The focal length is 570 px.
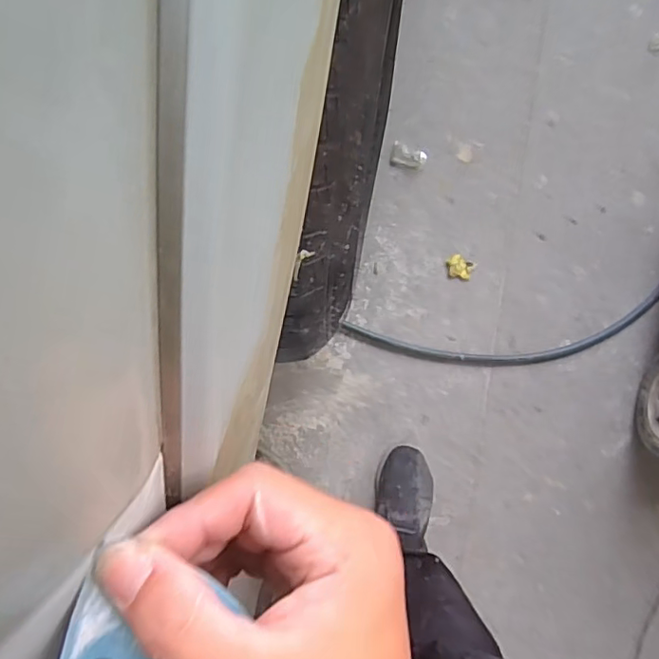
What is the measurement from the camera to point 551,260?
1018mm

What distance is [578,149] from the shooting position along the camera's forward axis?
99.8 centimetres

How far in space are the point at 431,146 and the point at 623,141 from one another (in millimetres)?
334

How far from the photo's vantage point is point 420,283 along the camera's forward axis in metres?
1.015

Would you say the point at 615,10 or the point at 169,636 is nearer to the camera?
the point at 169,636

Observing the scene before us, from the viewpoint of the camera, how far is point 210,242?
0.130m

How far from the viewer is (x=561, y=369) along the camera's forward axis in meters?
1.023

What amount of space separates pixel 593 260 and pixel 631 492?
1.395ft

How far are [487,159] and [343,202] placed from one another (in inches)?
26.59

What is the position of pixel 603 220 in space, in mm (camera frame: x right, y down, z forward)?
(482, -191, 1003)

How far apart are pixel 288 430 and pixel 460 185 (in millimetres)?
529

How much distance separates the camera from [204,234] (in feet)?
0.421

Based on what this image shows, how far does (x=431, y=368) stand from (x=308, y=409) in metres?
0.234

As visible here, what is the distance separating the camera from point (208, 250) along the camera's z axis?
0.131 metres

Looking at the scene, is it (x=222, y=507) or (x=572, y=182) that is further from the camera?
(x=572, y=182)

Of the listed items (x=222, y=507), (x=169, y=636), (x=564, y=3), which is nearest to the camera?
(x=169, y=636)

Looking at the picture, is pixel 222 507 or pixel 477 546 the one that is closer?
pixel 222 507

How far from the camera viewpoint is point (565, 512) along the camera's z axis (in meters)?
1.048

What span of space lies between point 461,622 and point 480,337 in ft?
1.535

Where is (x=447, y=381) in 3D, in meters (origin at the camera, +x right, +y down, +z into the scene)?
(0.213, 0.093, 1.028)

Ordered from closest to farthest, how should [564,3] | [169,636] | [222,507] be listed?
[169,636] < [222,507] < [564,3]

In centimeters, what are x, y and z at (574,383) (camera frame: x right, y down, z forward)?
(43.9, 9.6, 102.5)

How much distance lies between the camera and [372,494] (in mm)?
1023
